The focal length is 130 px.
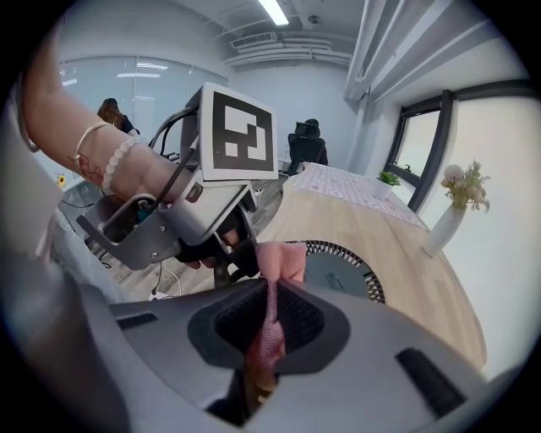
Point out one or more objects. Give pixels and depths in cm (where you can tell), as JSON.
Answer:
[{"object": "grille", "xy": [347, 269]}, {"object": "pink cloth", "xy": [278, 262], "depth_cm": 9.5}]

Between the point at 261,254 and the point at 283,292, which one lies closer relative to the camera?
the point at 283,292

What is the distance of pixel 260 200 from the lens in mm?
2050

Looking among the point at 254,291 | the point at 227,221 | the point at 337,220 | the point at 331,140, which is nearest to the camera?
the point at 254,291

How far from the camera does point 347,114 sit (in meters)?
2.027

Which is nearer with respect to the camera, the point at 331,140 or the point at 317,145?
the point at 317,145

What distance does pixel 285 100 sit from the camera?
233.5cm

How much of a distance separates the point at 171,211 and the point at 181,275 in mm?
1181

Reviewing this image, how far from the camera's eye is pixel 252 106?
0.312ft

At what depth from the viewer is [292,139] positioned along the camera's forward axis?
63.80 inches

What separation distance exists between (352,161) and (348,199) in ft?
7.889

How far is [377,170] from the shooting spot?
159.6 centimetres

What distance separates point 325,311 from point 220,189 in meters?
0.103

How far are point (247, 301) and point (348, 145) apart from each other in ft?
10.601

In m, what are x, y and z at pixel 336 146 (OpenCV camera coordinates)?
(1.393, -1.548, 2.454)

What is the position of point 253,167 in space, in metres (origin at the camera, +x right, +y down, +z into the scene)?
(-0.017, -0.042, 0.104)

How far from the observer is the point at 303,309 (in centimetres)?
5.4

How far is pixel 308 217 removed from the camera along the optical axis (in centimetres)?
36.6
